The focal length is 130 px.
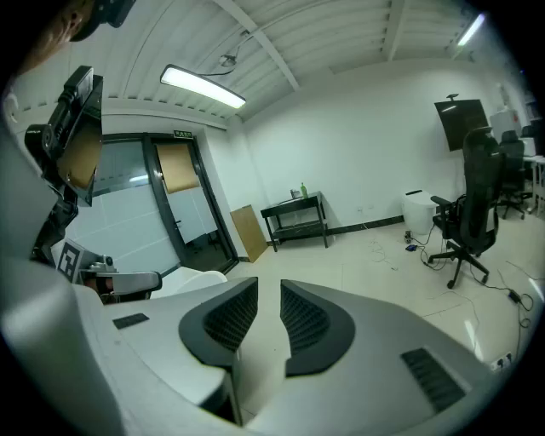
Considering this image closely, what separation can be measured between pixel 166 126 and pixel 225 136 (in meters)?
1.119

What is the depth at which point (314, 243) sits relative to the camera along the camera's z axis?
7.003ft

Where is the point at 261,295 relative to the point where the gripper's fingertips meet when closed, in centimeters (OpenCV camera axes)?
(-12.4, 88.8, 127.1)

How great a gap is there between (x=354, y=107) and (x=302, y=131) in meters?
0.925

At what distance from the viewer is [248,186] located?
245.6 cm

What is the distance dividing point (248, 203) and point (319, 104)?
7.165 ft

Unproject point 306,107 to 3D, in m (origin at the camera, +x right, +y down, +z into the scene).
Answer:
(0.565, -1.795, 1.721)

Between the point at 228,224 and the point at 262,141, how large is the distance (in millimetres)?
1678

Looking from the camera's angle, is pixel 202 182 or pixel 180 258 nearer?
pixel 180 258

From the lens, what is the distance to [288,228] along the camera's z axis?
231.3 cm

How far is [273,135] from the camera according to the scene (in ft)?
6.980

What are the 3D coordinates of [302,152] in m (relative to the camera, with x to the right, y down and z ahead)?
(0.520, -1.068, 2.018)

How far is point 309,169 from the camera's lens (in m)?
2.065

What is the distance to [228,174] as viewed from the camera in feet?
7.179

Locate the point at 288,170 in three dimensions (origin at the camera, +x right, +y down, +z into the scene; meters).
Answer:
(0.292, -0.814, 2.234)

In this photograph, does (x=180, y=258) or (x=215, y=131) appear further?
(x=215, y=131)

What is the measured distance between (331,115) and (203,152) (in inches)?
87.00

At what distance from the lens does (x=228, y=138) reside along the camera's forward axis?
7.618 ft

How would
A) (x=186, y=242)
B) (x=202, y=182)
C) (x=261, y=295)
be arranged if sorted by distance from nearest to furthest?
1. (x=261, y=295)
2. (x=186, y=242)
3. (x=202, y=182)

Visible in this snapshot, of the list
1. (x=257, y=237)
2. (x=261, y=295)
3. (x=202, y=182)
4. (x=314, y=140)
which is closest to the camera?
(x=261, y=295)

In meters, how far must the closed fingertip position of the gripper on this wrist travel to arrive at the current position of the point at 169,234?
1.928

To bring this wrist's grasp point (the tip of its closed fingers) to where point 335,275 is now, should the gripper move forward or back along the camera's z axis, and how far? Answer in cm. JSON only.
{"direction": "forward", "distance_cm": 117.8}

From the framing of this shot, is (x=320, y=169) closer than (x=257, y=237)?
Yes

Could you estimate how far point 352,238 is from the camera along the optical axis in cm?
182.0

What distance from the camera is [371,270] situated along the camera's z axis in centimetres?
111.3

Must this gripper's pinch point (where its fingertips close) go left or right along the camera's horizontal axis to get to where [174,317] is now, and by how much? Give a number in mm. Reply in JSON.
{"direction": "left", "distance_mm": 44}

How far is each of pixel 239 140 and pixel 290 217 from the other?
179.3cm
